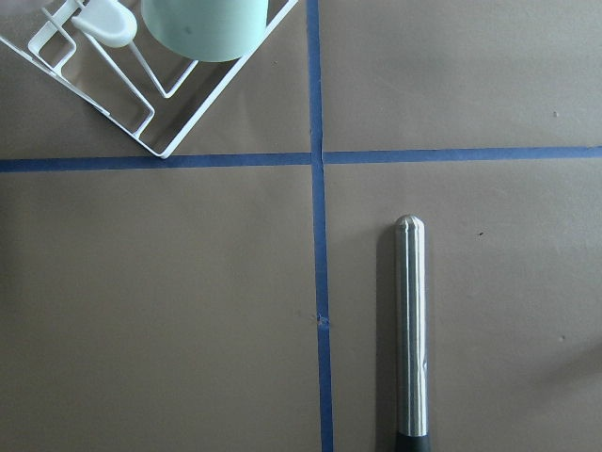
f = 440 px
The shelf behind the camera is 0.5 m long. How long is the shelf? The shelf is 0.5 m long.
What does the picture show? A shiny metal rod with a dark end lies on a brownish-grey surface crossed by blue lines, with a white wire rack holding a pale green item at the top left.
What's the camera depth reading for the spot at <535, 224>? Report lengths in centimetres. 37.0
How much distance separates the camera from the steel muddler seen at <410, 330>? Report lengths in centimetres. 34.6
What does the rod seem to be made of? Shiny metal, likely steel.
Guess how far the spot at <218, 226> is from the lens. Report lengths in centimetres. 35.1
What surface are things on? They are on a flat, brownish-grey surface with blue lines across it.
